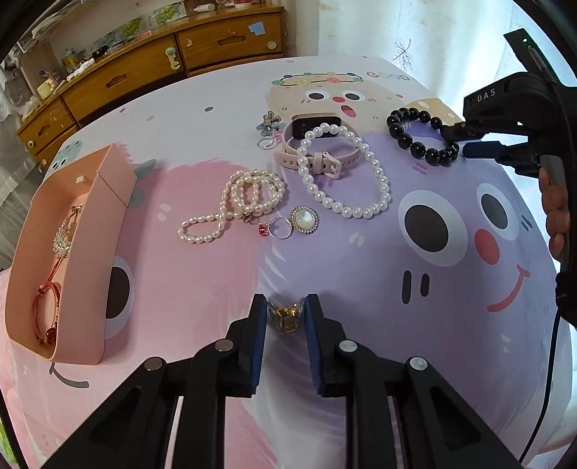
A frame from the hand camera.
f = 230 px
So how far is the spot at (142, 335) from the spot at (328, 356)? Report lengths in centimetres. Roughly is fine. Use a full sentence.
A string stretched from the spot at (142, 335) to the spot at (328, 356) would measure 12 centimetres.
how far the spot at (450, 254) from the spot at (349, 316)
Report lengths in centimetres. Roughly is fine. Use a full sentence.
From the spot at (450, 254) to the spot at (349, 316) it is 9 centimetres.
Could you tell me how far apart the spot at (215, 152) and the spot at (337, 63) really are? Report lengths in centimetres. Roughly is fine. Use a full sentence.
The straight-line distance between the spot at (215, 152) and the spot at (337, 63) is 28 centimetres.
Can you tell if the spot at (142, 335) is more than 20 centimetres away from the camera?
no
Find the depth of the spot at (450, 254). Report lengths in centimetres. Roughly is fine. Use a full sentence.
The spot at (450, 254) is at a depth of 14 centimetres.
